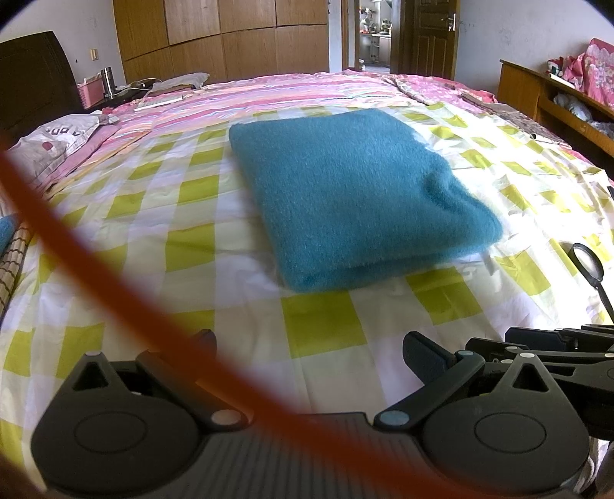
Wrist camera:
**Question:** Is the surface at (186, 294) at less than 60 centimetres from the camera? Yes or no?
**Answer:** yes

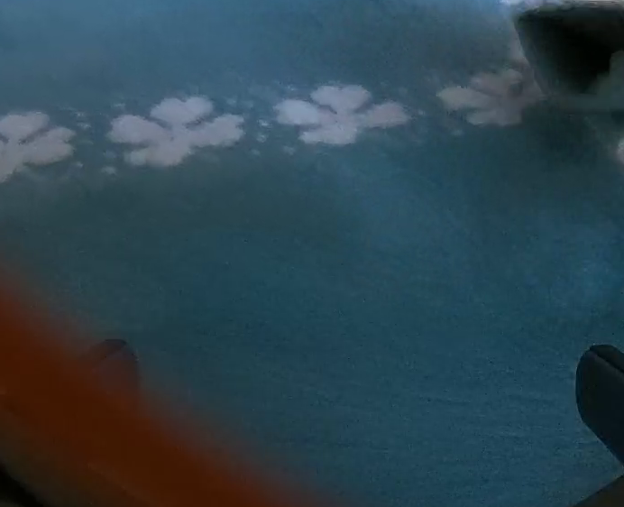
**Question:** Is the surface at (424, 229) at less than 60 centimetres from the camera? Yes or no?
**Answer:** yes

